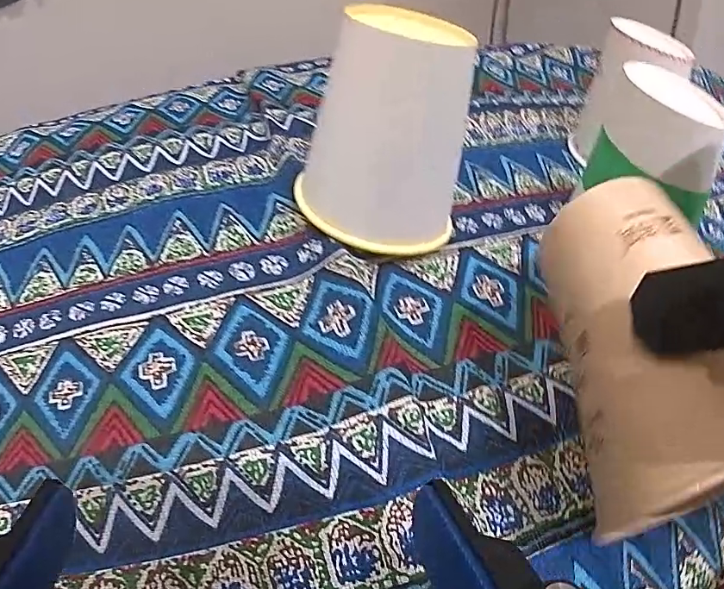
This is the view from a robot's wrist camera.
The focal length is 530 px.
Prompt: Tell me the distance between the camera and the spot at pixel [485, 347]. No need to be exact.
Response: 20 centimetres

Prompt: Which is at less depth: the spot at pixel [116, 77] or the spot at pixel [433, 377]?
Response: The spot at pixel [433, 377]

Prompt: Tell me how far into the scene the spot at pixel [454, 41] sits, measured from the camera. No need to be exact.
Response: 18 centimetres

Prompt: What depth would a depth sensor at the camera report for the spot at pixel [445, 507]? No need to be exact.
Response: 10 centimetres

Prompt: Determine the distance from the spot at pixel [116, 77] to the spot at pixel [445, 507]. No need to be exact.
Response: 102 centimetres

